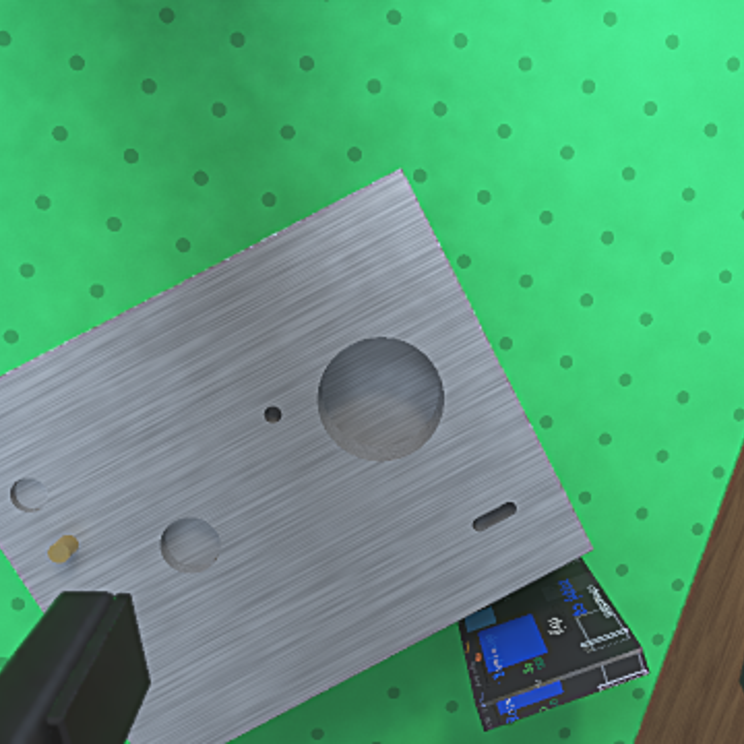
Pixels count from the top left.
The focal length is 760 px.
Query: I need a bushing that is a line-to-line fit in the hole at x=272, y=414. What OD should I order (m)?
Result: ~0.005 m
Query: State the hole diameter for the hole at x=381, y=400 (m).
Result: ~0.038 m
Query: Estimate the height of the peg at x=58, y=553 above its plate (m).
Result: ~0.007 m
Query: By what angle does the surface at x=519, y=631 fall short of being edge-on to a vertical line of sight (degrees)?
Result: ~0 degrees
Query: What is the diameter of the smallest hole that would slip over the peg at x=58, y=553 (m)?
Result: ~0.006 m
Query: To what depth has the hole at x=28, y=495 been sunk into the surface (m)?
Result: ~0.003 m
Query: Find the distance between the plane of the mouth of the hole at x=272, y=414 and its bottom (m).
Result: ~0.009 m
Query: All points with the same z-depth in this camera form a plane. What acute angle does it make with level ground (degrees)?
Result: ~9 degrees
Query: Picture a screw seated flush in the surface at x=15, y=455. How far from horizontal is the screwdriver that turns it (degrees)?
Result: ~90 degrees
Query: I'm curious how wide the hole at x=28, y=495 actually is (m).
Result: ~0.011 m
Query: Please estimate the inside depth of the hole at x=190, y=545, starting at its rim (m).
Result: ~0.006 m
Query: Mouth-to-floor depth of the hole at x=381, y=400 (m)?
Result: ~0.019 m
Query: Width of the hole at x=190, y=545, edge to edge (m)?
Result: ~0.018 m
